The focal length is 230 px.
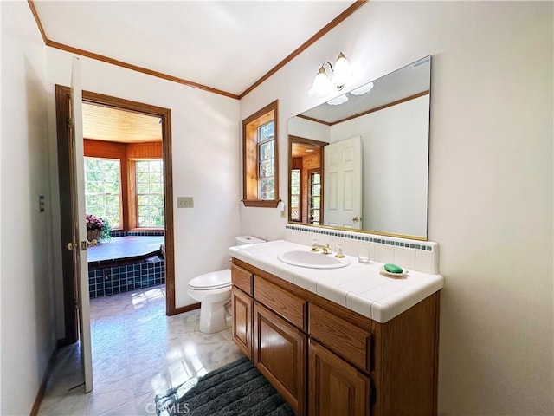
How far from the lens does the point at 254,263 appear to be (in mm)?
1444

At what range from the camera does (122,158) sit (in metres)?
4.78

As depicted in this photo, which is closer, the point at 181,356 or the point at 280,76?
the point at 181,356

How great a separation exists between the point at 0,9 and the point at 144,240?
3.90 m

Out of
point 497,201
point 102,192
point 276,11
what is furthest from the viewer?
point 102,192

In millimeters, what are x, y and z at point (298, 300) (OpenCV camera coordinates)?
(105, 457, 1133)

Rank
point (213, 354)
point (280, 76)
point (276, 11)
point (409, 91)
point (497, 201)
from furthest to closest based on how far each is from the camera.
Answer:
point (280, 76) → point (213, 354) → point (276, 11) → point (409, 91) → point (497, 201)

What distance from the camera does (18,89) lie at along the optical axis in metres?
1.19

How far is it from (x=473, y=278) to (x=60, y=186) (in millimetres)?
2786

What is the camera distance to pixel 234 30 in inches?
65.2

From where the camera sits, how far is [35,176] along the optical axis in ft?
4.87

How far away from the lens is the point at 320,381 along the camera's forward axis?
104 centimetres

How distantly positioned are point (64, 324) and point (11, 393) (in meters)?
1.10

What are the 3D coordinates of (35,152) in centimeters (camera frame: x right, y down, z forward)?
(-156, -35, 147)

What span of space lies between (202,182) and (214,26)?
4.55 ft

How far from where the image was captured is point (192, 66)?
6.91 feet

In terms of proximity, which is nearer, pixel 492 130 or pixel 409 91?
pixel 492 130

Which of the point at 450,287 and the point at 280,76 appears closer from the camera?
the point at 450,287

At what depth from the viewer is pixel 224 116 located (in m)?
2.62

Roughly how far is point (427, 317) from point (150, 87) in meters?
2.77

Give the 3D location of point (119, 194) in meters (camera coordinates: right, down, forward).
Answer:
(-3.31, -0.28, 4.79)

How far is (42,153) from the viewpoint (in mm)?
1667

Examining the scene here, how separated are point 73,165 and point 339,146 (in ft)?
5.95
